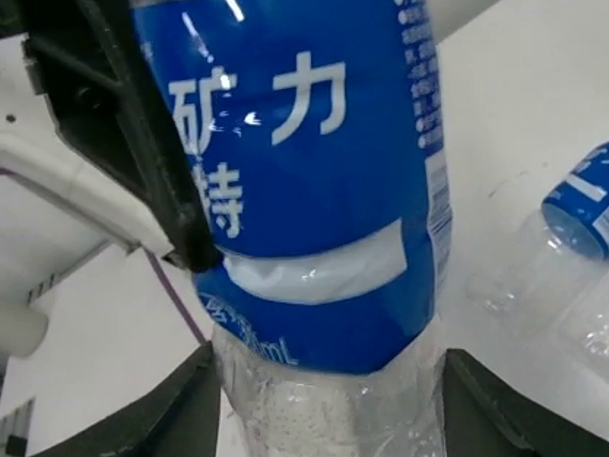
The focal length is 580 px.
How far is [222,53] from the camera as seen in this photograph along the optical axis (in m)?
0.099

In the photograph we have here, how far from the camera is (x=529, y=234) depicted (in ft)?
1.620

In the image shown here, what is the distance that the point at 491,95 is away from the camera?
0.617 metres

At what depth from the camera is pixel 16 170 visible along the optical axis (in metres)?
0.480

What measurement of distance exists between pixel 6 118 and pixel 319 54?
1.410 feet

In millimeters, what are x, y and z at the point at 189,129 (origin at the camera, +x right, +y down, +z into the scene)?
(-21, -18, 107)

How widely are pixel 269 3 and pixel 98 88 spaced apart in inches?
2.89

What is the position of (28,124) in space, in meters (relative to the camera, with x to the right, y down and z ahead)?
(-0.214, -0.080, 0.466)

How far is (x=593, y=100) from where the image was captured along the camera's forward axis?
53.0cm

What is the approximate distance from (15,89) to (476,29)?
0.504 metres

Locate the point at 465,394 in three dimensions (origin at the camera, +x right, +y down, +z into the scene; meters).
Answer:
(0.032, 0.033, 0.109)

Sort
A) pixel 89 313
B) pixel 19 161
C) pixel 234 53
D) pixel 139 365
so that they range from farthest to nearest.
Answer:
pixel 89 313 → pixel 139 365 → pixel 19 161 → pixel 234 53

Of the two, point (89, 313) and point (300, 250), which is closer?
point (300, 250)

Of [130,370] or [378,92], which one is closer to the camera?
[378,92]

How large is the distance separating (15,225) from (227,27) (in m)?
0.968

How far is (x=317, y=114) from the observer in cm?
10.0

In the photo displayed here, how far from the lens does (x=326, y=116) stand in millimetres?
101

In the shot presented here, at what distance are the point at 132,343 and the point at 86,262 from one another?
274mm

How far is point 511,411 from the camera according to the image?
0.094 m

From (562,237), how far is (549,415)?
0.405 metres

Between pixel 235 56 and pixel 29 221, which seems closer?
pixel 235 56

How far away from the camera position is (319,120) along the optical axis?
0.330 ft

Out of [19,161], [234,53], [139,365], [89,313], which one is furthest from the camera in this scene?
[89,313]
